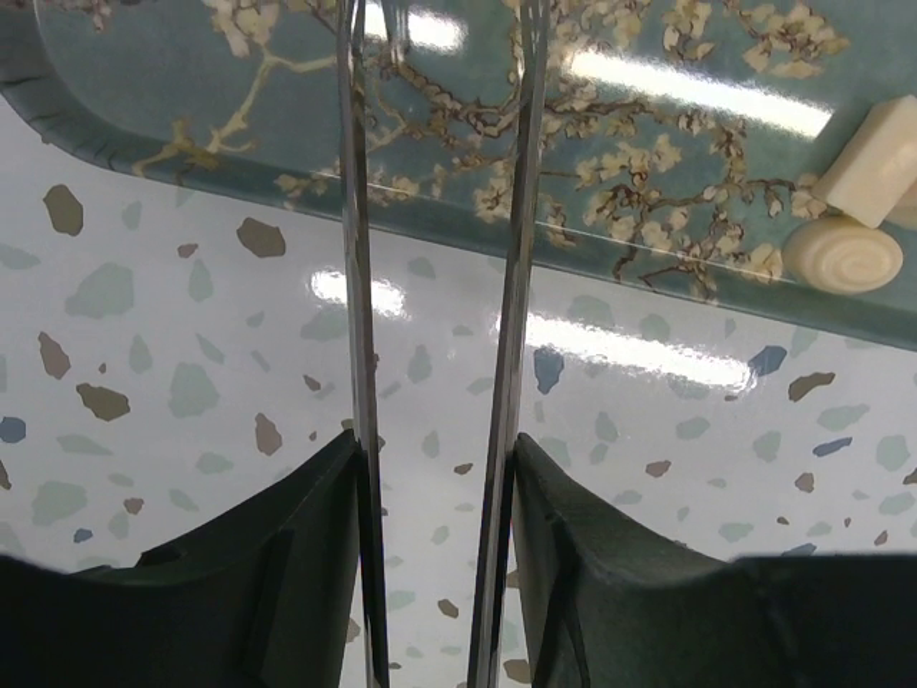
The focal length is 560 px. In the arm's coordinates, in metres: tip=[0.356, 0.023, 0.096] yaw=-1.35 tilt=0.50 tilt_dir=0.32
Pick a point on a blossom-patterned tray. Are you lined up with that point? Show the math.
Blossom-patterned tray: at (698, 115)
Where the gripper would land: (455, 339)
Error right in the picture ≈ 0.082 m
Error up in the picture ≈ 0.085 m
Picture right, in the arm's axes = (cos(yaw), sin(yaw)) = (cos(-1.35), sin(-1.35)) = (0.219, -0.976)
Picture up, in the arm's axes = (-sin(yaw), cos(yaw)) = (0.976, 0.219)
Move = error right · picture right + error up · picture up = 0.082 · (0.219, -0.976) + 0.085 · (0.976, 0.219) = (0.101, -0.061) m
Target = tip + move = (0.356, 0.023) + (0.101, -0.061) = (0.457, -0.038) m
Distance to move = √(0.101² + (-0.061)²) = 0.118 m
Lined up (within 0.02 m)? 0.118 ≥ 0.02, so no
